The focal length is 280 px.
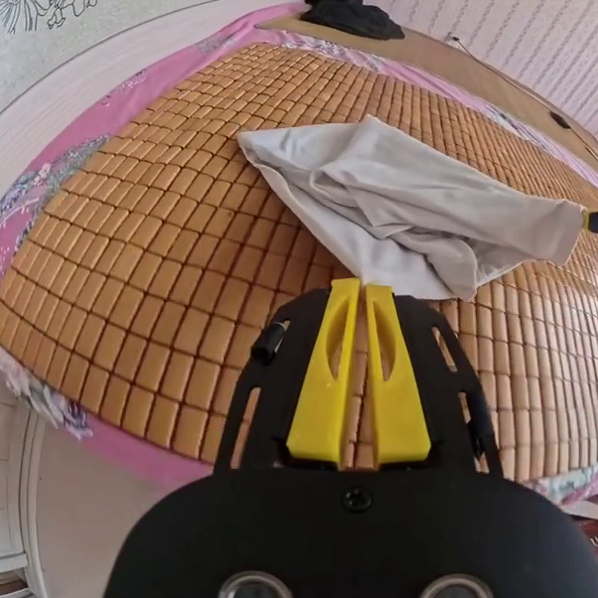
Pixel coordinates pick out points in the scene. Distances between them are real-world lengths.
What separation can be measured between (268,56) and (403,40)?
0.875m

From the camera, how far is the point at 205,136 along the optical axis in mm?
381

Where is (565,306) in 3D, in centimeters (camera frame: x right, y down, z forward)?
(41.8, 2.0, 30.8)

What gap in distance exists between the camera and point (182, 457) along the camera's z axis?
21.6cm

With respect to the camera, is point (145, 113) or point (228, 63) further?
point (228, 63)

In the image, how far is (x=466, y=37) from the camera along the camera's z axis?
1.006m

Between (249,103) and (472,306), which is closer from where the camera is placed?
(472,306)

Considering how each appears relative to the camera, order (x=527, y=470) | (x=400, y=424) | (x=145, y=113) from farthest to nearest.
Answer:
(x=145, y=113) > (x=527, y=470) > (x=400, y=424)

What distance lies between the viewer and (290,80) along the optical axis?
0.496 meters

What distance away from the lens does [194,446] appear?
0.720 feet

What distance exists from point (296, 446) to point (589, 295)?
59.2 centimetres

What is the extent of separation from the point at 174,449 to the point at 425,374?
0.232 meters

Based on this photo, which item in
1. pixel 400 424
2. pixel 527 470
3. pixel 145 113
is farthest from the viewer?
pixel 145 113

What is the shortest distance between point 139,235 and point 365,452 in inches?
12.80

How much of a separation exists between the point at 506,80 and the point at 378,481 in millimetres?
1872

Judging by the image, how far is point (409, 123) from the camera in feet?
1.552

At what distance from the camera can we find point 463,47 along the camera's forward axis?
105.3 centimetres

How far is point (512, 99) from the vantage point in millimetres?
791

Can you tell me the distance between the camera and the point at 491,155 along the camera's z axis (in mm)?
477

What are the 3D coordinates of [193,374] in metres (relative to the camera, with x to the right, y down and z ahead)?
(-0.097, 0.068, 0.245)

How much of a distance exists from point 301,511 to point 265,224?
0.996 feet

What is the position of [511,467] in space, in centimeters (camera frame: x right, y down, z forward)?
(21.4, 19.0, 21.1)

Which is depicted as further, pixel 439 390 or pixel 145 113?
pixel 145 113
